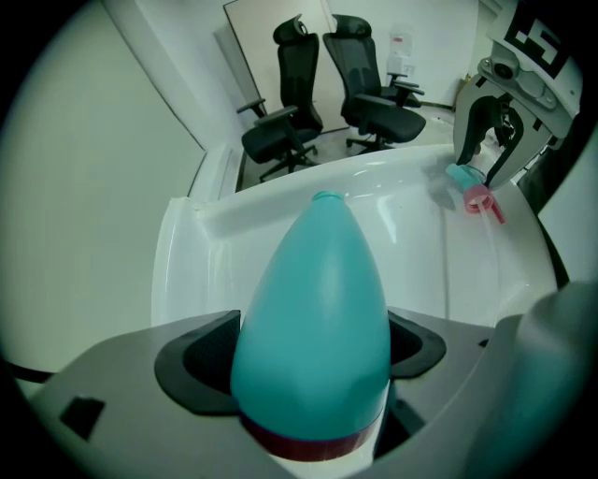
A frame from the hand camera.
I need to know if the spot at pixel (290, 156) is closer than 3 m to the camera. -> yes
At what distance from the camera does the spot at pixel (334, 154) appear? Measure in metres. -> 1.33
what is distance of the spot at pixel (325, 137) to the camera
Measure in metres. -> 1.48
